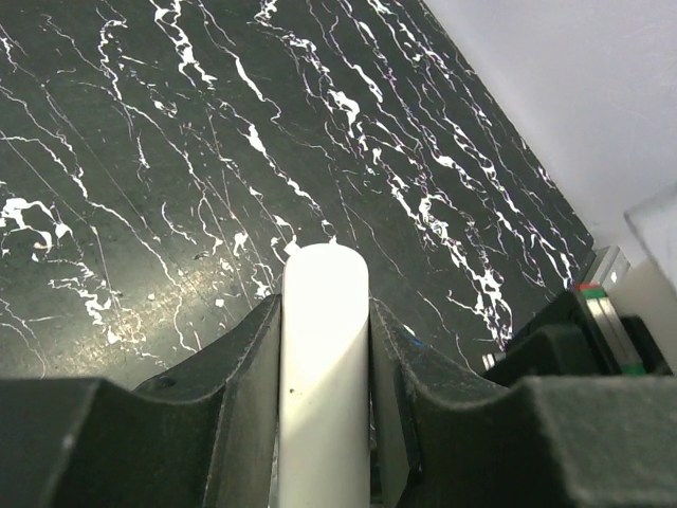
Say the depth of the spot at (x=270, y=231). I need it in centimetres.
35.6 centimetres
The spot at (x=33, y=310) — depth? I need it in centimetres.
25.8 centimetres
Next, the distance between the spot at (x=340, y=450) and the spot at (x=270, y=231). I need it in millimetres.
256 millimetres
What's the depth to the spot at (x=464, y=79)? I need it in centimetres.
57.7 centimetres
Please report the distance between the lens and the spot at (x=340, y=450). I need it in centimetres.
11.9 centimetres
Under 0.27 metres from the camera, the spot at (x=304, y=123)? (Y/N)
N
